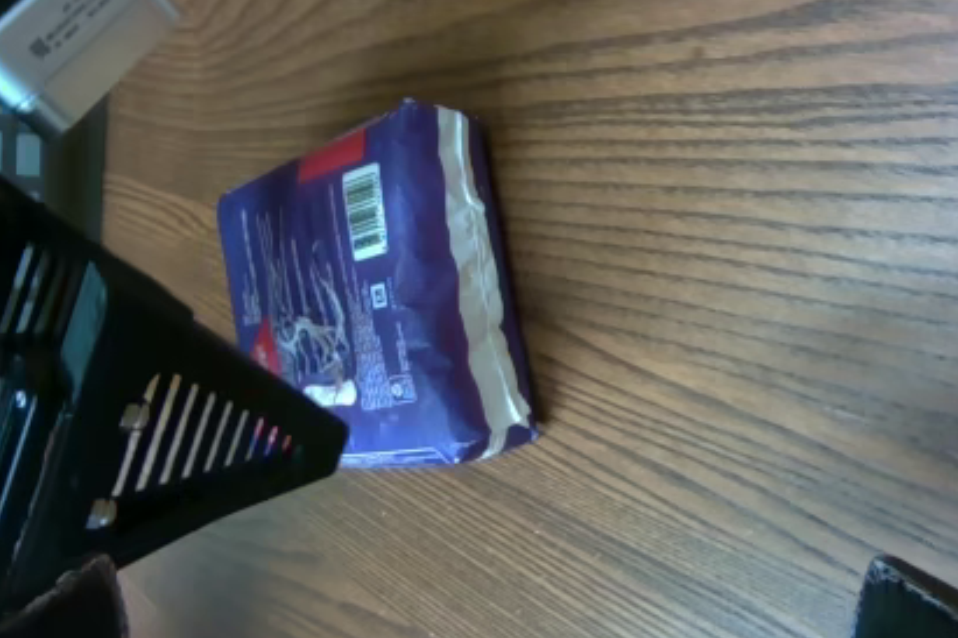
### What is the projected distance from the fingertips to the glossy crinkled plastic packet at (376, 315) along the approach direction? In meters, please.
0.174 meters

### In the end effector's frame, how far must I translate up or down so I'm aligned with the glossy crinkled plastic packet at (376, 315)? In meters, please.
Down by 0.039 meters

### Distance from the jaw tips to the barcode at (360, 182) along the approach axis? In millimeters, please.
194 millimeters

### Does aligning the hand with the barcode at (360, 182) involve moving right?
No

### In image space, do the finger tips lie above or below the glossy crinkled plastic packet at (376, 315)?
Below

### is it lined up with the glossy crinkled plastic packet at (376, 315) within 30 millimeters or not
No

